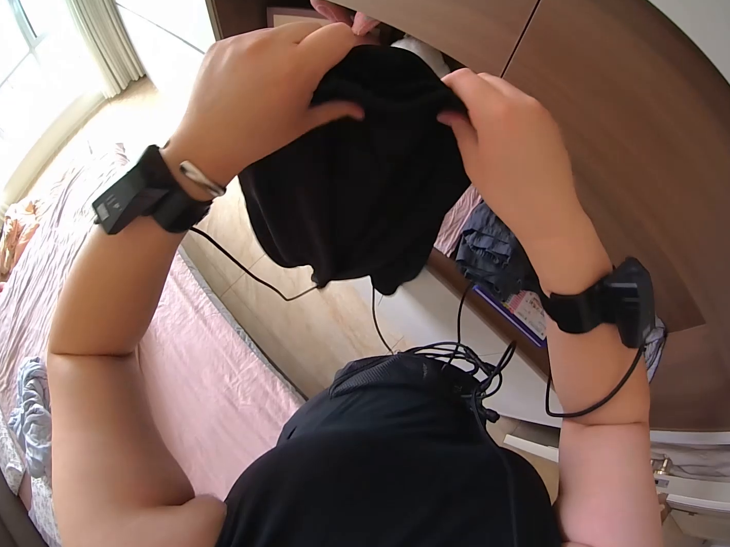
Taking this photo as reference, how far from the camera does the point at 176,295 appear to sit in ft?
3.33

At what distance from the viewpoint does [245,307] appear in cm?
148.4

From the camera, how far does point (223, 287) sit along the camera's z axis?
1535 millimetres

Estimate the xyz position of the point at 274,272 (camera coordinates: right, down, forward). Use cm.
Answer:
(-46.8, -0.3, 159.7)

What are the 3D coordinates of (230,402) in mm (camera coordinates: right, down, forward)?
(-449, 422, 912)

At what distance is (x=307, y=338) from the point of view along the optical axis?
1.50 metres

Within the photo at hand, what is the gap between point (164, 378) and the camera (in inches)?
36.16

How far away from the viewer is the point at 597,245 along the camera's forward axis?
0.628 feet

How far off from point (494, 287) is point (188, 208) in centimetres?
64.6

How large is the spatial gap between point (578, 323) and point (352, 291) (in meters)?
1.37

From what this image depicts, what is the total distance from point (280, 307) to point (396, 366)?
1.14 metres

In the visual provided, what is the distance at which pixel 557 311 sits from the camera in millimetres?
224

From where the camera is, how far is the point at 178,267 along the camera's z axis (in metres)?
1.04

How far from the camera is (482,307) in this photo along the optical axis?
724mm

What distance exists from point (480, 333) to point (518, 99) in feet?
5.68

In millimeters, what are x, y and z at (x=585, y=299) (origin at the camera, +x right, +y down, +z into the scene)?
(168, 20, 198)
